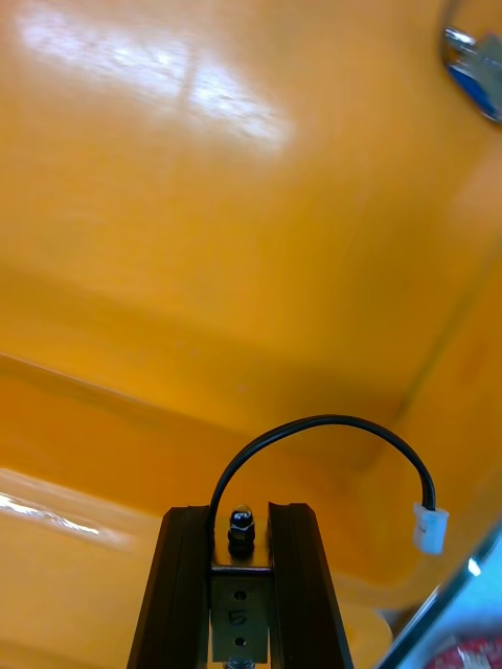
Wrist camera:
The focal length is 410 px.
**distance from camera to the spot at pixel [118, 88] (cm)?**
Roughly 17.0 centimeters.

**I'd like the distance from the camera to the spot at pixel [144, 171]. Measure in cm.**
About 18.2 centimeters from the camera.

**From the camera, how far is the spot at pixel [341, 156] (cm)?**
Maybe 17.4 centimeters.

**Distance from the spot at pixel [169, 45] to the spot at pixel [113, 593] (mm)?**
It comes to 337 millimeters.

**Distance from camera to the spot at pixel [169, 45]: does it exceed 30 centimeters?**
nope

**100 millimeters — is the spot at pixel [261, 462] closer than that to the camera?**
nope

